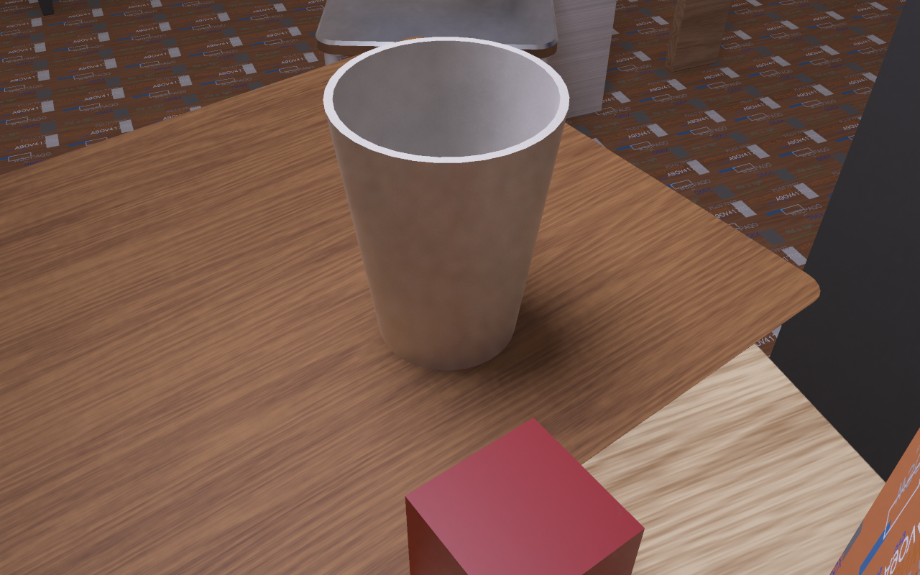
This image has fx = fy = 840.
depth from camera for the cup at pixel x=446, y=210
264 mm
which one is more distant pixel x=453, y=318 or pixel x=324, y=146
pixel x=324, y=146
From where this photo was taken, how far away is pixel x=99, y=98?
2227 mm
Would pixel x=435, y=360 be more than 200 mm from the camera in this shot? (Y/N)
Y
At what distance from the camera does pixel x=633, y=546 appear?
230 mm
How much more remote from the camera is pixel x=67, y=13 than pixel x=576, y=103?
454 mm
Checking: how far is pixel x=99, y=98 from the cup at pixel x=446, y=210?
2234 mm
